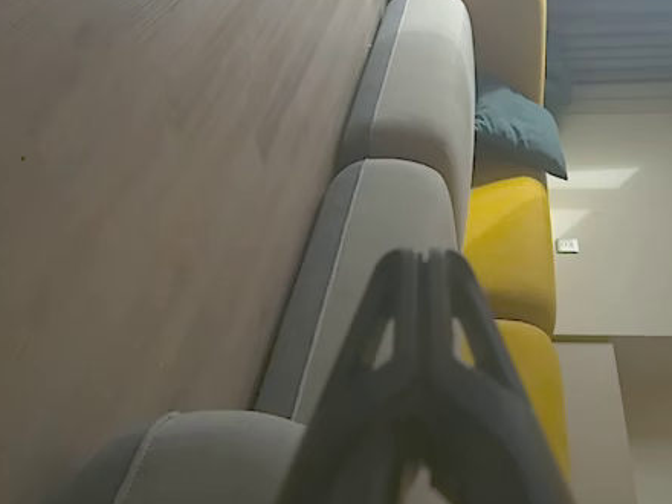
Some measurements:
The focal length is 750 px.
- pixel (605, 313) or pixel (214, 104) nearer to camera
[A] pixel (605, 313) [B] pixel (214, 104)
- B
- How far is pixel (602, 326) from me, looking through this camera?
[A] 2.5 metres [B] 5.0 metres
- A
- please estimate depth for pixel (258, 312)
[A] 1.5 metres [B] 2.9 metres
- A
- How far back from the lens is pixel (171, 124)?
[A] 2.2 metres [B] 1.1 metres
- B
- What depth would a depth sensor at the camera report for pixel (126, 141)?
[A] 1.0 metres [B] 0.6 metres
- A
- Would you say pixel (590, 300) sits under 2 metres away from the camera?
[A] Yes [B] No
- B
